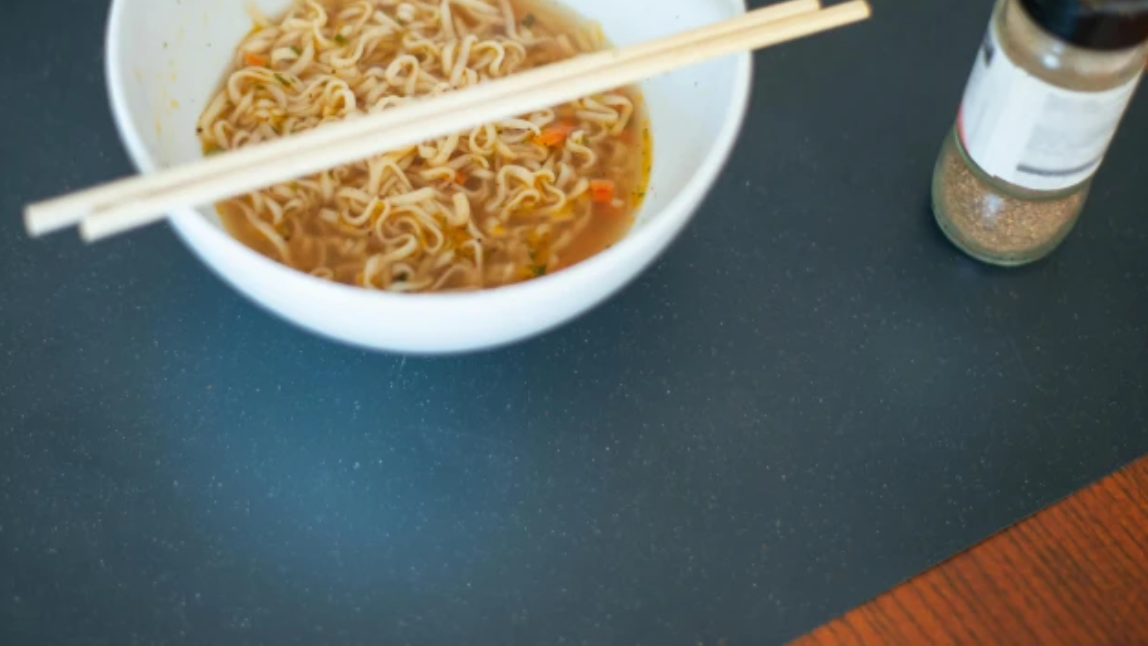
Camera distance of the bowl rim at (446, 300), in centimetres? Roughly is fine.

Roughly 49 cm.

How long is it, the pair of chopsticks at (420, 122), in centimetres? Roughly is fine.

Around 22 cm long.

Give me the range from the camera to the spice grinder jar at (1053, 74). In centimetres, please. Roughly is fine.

Close to 52 cm.

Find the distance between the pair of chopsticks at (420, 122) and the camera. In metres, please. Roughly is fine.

Around 0.52 m.

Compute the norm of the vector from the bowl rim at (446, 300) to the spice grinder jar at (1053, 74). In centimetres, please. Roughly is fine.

About 17 cm apart.

